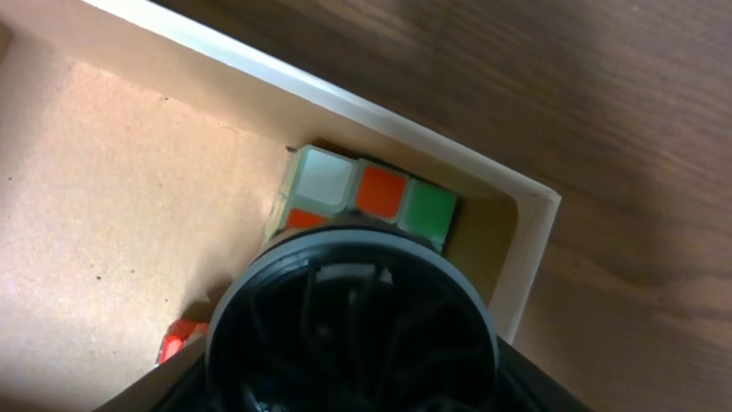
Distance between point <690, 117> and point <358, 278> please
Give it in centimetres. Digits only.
25.8
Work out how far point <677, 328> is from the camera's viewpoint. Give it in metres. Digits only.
0.246
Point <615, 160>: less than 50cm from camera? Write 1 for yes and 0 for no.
1
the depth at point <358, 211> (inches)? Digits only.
5.5
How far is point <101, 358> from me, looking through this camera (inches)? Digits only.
6.8
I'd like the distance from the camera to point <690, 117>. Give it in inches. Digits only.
9.7
